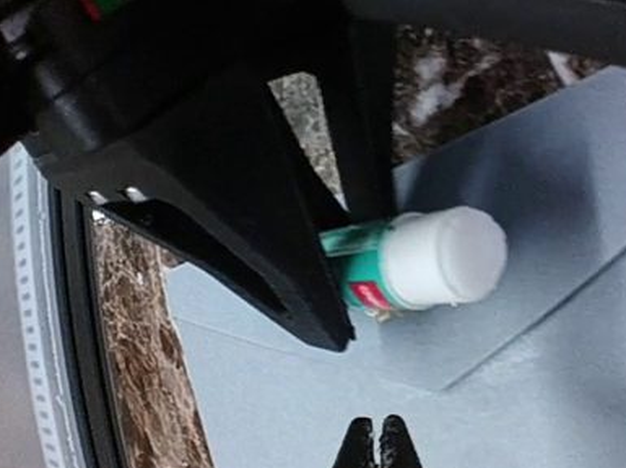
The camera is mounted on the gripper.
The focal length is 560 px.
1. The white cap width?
0.7 in
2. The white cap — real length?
0.9 in
